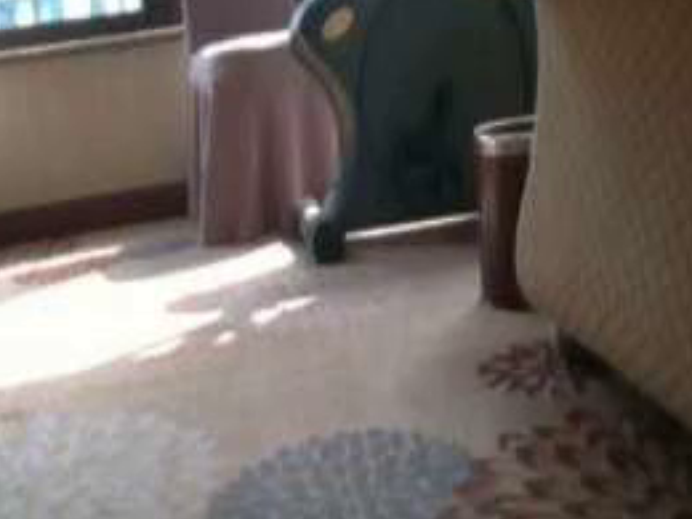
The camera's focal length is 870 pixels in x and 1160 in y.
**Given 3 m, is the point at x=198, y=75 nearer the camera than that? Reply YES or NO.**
YES

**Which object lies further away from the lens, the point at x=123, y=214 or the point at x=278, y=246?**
point at x=123, y=214

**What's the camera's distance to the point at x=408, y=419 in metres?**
1.2

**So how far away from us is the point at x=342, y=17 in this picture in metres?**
2.2

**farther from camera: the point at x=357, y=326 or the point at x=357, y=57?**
point at x=357, y=57

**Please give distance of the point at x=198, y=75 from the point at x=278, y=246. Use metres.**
0.5

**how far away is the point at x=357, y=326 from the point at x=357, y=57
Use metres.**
0.7

